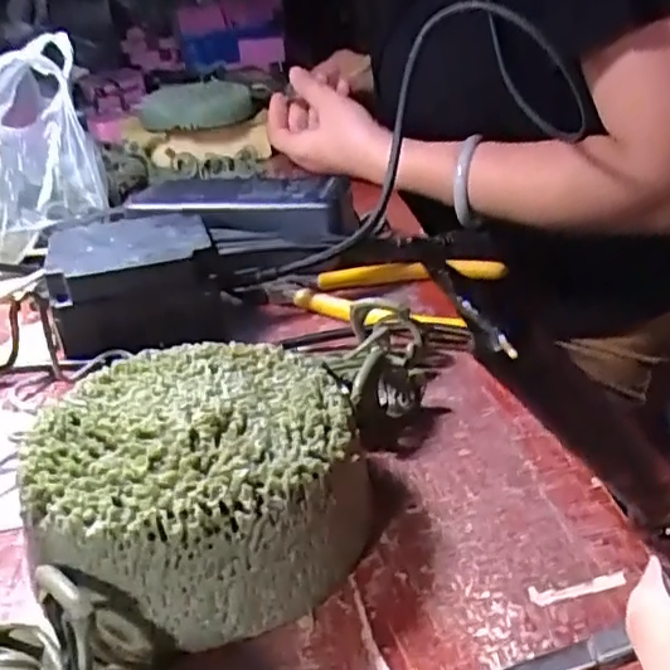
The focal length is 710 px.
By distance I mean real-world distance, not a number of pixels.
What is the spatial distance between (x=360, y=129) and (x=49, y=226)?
0.251 metres

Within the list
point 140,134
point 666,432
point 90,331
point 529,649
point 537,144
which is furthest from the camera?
point 666,432

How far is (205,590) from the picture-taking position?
0.624 feet

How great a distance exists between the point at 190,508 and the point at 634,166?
415mm

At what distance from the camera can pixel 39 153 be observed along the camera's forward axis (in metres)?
0.464

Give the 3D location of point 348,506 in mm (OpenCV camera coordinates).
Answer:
(4, 53, 222)

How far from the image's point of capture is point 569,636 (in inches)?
7.61

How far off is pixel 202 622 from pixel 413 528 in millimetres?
75

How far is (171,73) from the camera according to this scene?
1054 millimetres

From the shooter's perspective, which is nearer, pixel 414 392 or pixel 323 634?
pixel 323 634

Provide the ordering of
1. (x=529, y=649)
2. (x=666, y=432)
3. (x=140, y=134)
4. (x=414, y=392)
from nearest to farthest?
(x=529, y=649) → (x=414, y=392) → (x=140, y=134) → (x=666, y=432)

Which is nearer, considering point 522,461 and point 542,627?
point 542,627

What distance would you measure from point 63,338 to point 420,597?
0.698 ft

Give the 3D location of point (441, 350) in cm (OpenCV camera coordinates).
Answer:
(5.0, 0.7, 33.5)

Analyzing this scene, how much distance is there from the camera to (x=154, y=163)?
650 millimetres

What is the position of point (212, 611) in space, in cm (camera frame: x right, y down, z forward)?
(-3.3, 7.5, 19.3)

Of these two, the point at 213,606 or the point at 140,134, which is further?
the point at 140,134

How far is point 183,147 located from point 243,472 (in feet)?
1.680

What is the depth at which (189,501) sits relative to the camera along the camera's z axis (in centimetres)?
18.8

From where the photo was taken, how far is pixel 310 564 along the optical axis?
0.665 ft

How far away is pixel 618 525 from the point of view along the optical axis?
227mm

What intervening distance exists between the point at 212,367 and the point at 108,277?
0.108m

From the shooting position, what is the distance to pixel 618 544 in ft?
0.722
